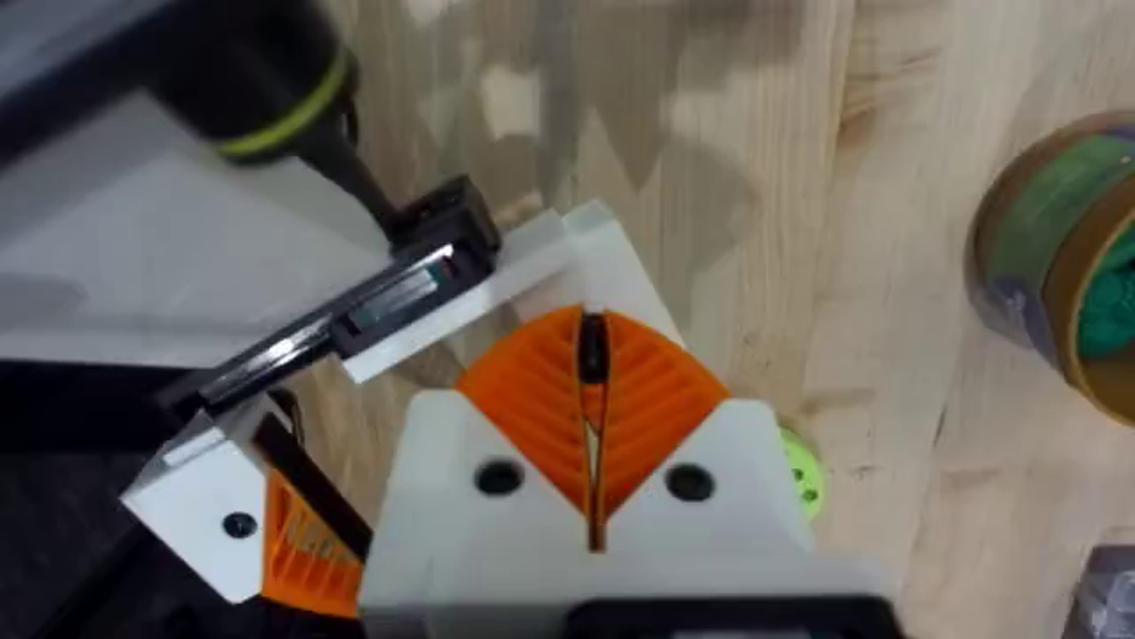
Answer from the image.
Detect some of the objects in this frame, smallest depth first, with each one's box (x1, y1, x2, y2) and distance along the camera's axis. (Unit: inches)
brown cylindrical container: [972, 112, 1135, 426]; 11.5 in
lime green plastic disc: [780, 428, 825, 520]; 15.8 in

